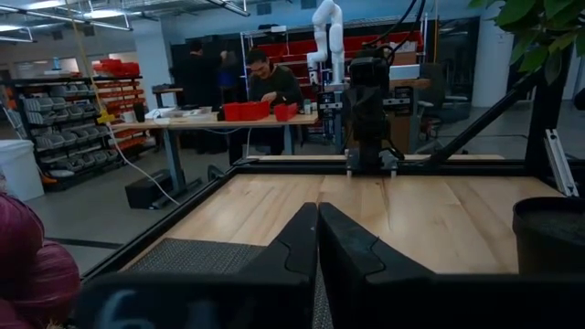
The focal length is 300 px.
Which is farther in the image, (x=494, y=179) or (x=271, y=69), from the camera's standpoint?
(x=271, y=69)

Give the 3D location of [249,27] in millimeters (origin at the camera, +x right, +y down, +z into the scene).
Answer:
(-783, -2406, 5085)

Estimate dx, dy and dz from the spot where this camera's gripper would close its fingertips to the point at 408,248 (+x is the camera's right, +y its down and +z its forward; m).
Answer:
(0.158, 0.101, 0.327)

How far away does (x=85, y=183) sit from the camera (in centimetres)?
365.3

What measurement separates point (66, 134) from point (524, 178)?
4.431 metres

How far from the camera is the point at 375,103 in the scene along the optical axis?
0.551 m

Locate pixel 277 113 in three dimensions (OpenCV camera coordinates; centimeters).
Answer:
(-13.4, -42.0, 233.2)

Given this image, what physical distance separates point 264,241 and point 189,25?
224.05 inches

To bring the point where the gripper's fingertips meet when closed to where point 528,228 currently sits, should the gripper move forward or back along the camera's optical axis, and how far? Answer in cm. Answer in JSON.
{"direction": "forward", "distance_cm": 18.3}

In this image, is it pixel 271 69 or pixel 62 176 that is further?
pixel 62 176

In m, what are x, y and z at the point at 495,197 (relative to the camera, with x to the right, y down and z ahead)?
(0.397, 0.060, 0.578)

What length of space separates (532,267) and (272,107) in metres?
2.377

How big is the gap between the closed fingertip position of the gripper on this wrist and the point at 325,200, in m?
0.515

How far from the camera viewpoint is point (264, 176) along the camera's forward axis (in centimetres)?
79.0

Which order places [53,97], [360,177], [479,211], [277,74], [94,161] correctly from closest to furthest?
[479,211] → [360,177] → [277,74] → [53,97] → [94,161]

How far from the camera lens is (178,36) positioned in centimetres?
524.2

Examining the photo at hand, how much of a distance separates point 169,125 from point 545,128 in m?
2.471

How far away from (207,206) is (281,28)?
476.4cm

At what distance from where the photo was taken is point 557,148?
24.63 inches

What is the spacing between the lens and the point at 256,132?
268.6 cm

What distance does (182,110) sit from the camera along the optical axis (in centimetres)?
301.0

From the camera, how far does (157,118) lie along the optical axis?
282.5cm

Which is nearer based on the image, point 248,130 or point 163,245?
point 163,245

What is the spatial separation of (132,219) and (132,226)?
14.2 centimetres

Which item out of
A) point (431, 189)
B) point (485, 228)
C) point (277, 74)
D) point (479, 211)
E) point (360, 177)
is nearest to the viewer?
point (485, 228)

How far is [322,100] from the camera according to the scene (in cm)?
63.0

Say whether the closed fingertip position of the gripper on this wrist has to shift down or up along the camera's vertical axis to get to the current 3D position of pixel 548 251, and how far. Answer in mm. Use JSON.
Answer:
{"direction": "down", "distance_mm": 61}
